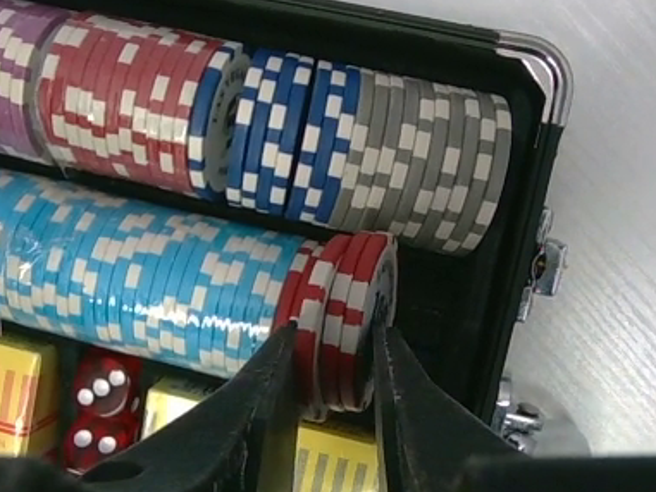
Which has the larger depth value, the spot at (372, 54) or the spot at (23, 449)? The spot at (23, 449)
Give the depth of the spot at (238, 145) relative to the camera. About 15.3 cm
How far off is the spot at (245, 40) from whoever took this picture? About 17.1 cm
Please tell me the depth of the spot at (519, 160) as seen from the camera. About 15.0 cm
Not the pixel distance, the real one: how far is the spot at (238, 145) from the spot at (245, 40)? About 3.4 cm
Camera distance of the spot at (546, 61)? About 14.9 cm
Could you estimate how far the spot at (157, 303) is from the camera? About 16.0 cm
